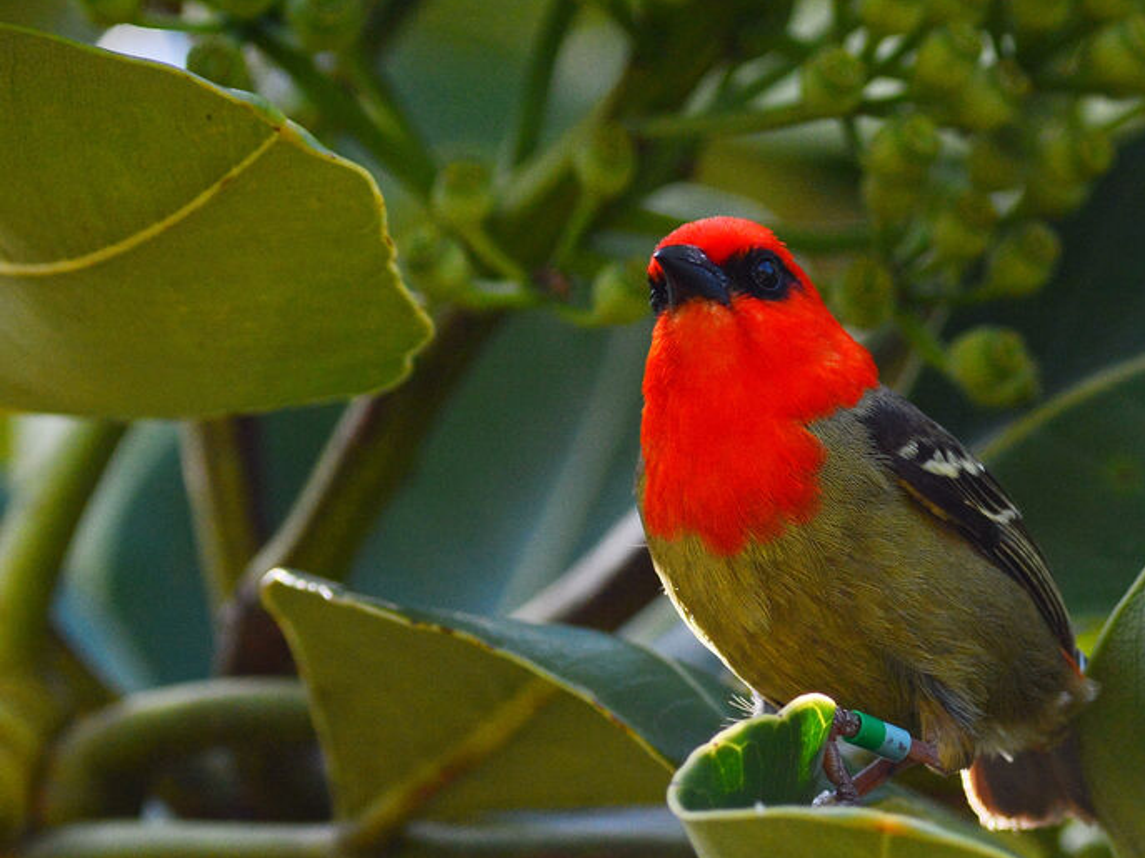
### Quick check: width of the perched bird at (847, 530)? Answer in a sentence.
From the image, the width of the perched bird at (847, 530) is estimated at 0.050 meters.

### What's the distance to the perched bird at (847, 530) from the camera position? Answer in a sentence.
The perched bird at (847, 530) sits 0.390 meters from the camera.

